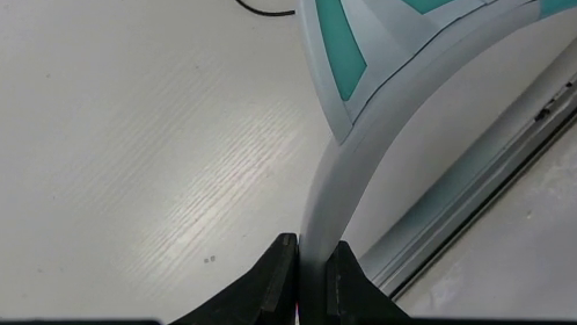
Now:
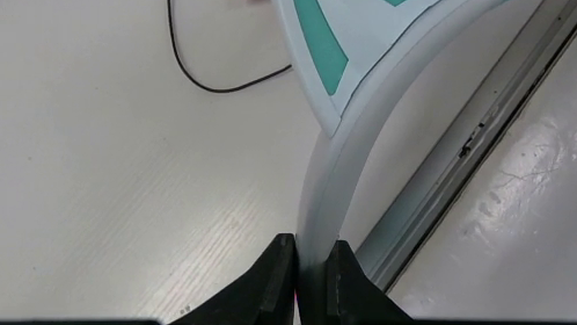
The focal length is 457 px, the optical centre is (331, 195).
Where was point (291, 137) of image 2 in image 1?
hidden
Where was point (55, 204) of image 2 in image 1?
[75, 130]
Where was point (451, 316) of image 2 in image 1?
[496, 298]
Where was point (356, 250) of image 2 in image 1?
[401, 215]
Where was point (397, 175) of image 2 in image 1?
[460, 136]
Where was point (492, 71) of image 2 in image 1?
out of view
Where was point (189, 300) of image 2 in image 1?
[214, 249]
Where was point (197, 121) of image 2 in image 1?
[236, 49]
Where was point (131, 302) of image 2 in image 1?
[154, 244]
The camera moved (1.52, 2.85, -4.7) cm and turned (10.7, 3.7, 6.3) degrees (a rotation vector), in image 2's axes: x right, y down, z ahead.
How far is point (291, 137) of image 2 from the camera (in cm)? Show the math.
Match in image 1: hidden, so can't triangulate
Depth by eye ~ 39.1 cm
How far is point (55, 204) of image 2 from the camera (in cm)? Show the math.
Match in image 1: (75, 130)
Lens distortion: small
Corrected for the turn = (75, 130) rotated by (-10.7, -3.7, -6.3) degrees = (35, 246)
Shift in y = 246 - 204 = 42 px
Pixels from centre = 246 - 195 = 51 px
Depth = (focal length * move down - pixels from centre * move ahead) / shift = (457 * 2.85 - 51 * (-4.7)) / 42 = (1302.45 - (-239.7)) / 42 = 1542.15 / 42 = 36.7 cm
